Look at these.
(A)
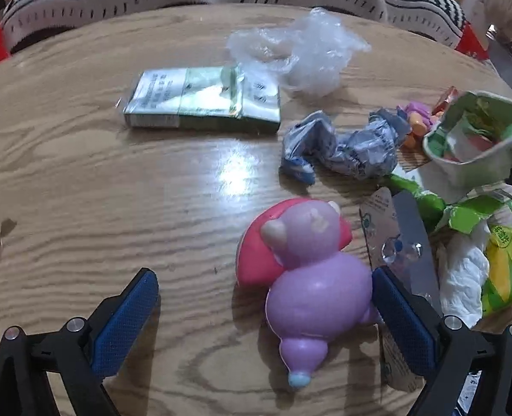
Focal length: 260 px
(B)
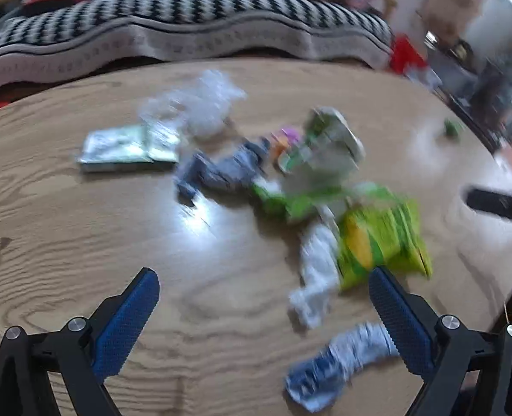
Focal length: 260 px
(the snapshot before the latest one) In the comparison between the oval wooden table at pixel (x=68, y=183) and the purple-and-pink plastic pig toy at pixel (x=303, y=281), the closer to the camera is the purple-and-pink plastic pig toy.
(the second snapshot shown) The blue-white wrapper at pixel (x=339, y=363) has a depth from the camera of 6.3 inches.
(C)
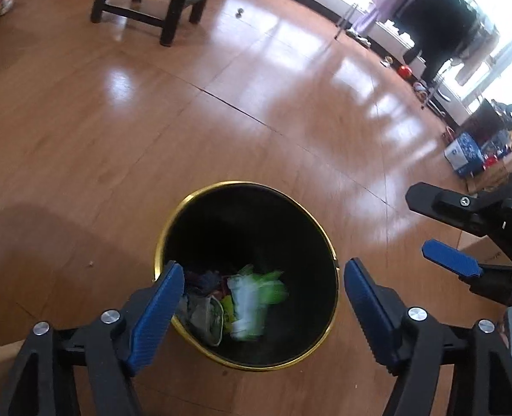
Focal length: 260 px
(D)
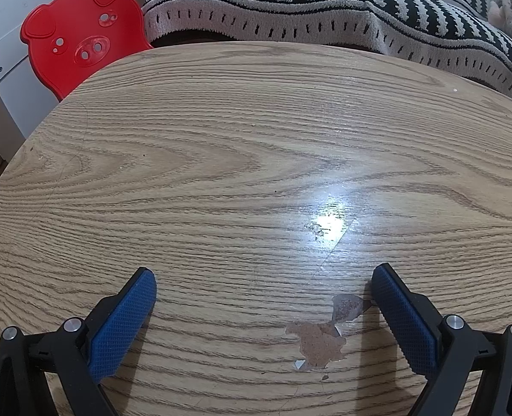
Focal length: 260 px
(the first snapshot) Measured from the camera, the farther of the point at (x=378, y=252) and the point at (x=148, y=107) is the point at (x=148, y=107).
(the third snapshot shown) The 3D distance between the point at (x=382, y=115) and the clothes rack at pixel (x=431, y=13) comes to 47.6 inches.
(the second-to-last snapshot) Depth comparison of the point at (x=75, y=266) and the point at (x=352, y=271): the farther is the point at (x=75, y=266).
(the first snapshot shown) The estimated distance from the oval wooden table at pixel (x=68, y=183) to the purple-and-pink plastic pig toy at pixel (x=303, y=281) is 5.9 inches.
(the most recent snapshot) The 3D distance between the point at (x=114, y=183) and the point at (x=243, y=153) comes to 3.4 inches.
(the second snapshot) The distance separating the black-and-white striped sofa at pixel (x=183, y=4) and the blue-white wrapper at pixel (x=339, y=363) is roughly 33.7 inches.
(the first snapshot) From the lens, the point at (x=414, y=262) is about 4.4 inches away.
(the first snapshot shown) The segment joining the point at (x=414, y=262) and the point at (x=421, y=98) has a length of 8.1 inches.
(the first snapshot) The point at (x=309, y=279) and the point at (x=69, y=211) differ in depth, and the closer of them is the point at (x=309, y=279).
